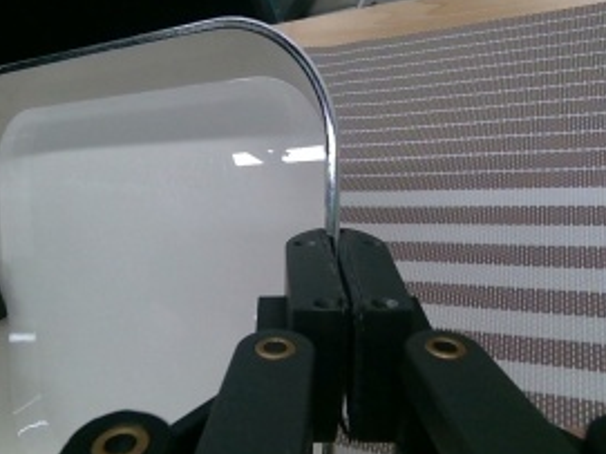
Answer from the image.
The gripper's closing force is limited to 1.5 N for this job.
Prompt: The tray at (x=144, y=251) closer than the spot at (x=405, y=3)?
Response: yes

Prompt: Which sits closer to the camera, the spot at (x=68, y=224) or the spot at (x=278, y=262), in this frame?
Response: the spot at (x=278, y=262)

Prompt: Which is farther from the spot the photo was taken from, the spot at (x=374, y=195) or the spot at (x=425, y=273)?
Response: the spot at (x=374, y=195)

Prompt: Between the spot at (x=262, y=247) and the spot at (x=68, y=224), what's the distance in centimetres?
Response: 8.2 cm

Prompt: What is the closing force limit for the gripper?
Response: 1.5 N

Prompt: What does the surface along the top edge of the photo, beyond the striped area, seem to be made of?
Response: Light-coloured wood

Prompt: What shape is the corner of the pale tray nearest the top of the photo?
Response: The corner is smoothly rounded.

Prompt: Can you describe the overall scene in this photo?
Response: A black gripper with its jaws together is at the rim of a pale, shiny tray with a dark edge. The tray rests on a striped woven mat, and a strip of light wood shows at the top. No loose items can be seen in the visible part of the tray.

